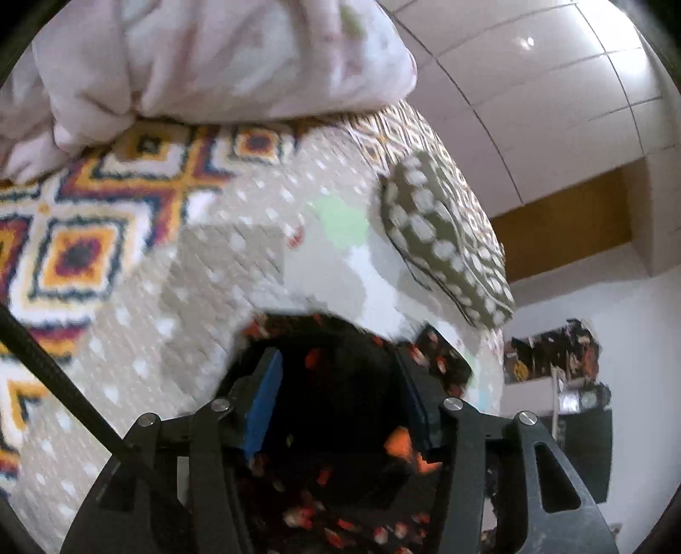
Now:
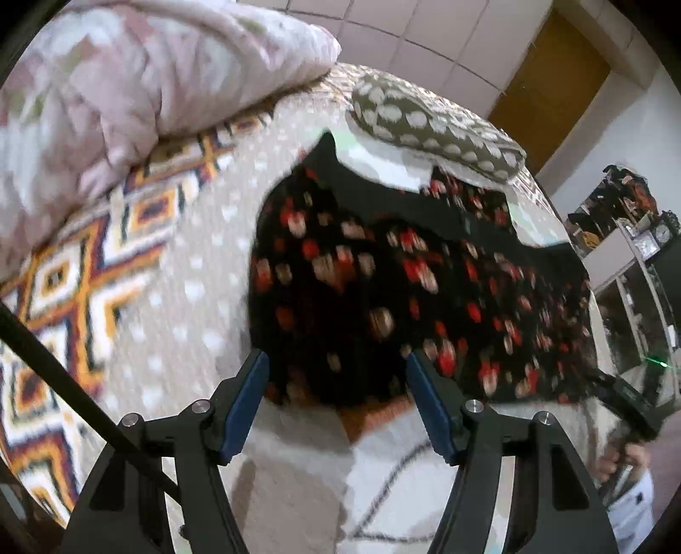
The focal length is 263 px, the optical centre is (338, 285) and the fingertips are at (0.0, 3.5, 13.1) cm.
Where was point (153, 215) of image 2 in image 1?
[74, 270]
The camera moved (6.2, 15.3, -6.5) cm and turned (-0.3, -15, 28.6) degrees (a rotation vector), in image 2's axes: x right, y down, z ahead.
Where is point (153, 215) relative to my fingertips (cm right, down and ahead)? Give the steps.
Same point in image 1: (74, 270)
Lens distortion: too large to triangulate
Depth ≈ 23.2 cm
Right of the camera ≈ -20.7 cm
Down from the camera ≈ -7.8 cm
Offset = (right, down, depth) - fingertips = (-20.7, -7.8, 23.2) - (0.0, 3.5, 13.1) = (-20.7, -11.3, 10.1) cm
Would the fingertips close on that exact spot? no
